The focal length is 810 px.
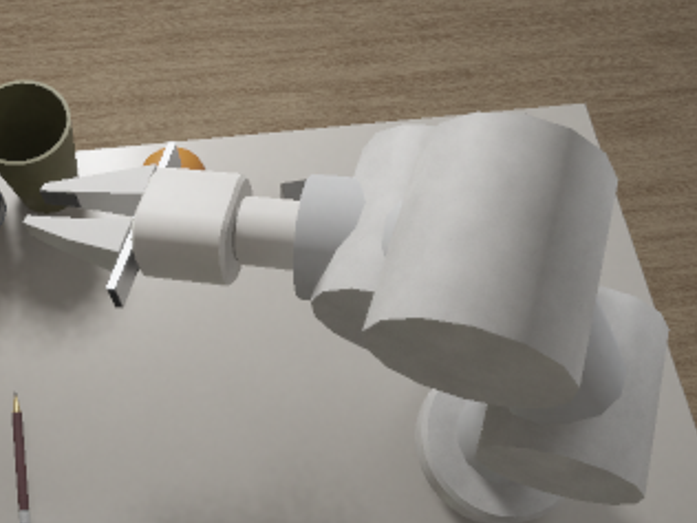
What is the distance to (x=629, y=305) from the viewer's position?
0.516m

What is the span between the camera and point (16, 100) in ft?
2.208

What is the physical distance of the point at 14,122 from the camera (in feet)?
2.270

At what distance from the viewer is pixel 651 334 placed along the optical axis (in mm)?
519

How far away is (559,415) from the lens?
473mm

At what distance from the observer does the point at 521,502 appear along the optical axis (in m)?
0.658

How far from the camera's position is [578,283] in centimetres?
36.9

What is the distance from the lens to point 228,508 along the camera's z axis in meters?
0.659

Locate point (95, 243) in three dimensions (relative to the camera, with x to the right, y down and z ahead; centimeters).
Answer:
(-15.8, -1.1, 49.8)

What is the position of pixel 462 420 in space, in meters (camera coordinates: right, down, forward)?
(0.091, 0.128, 0.661)

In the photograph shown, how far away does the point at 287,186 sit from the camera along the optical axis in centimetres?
75.0
